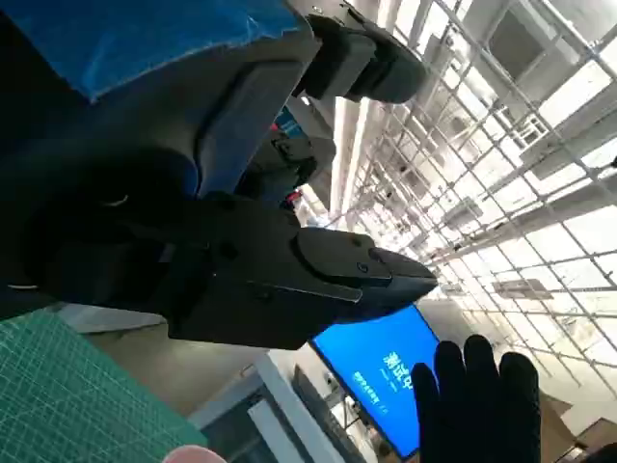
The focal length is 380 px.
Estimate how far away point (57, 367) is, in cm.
36.1
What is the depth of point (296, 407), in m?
1.01
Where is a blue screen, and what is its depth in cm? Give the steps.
Pixel: (390, 381)
Edge pixels: (357, 401), (436, 337)
Size in pixels = sqrt((436 - 357)^2 + (401 - 337)^2) = 102 px
Real size ≈ 32.8 cm
Distance = focal length * real size / size in pixels = 380 * 32.8 / 102 = 122.2 cm
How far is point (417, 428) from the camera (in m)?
1.18
